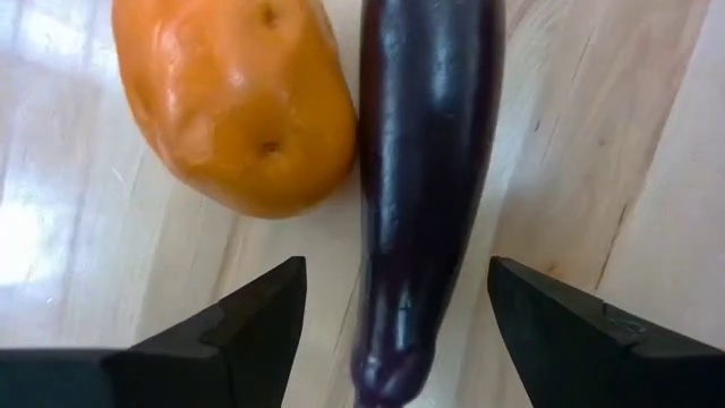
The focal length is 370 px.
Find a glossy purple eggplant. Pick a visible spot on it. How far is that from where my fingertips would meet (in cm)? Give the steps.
Where the fingertips would meet: at (399, 271), depth ≈ 11.0 cm
Glossy purple eggplant: at (425, 170), depth ≈ 10.2 cm
Forward = object depth − fingertip depth = 10.2 − 11.0 = -0.8 cm
Right of the fingertips ≈ 0.6 cm
Down from the fingertips ≈ -2.9 cm
Total distance = √(forward² + right² + down²) = √((-0.8)² + 0.6² + (-2.9)²) = 3.1 cm
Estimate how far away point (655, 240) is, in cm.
12.8
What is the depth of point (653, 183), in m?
0.127
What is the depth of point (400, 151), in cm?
10.2
